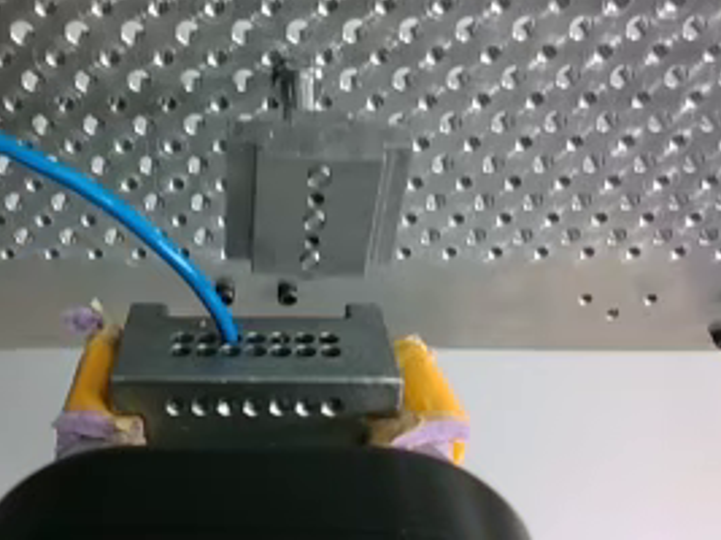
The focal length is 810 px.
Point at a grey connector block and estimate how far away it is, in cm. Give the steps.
Position in the image: (317, 166)
Opposite edges: (228, 193), (401, 193)
Apparent span = 401 - 228 = 173 px
Actual span ≈ 4.3 cm
Distance = focal length * actual span / apparent span = 810 * 4.3 / 173 = 20.1 cm
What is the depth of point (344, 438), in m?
0.130
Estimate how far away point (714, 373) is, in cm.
86.0
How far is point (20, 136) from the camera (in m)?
0.327
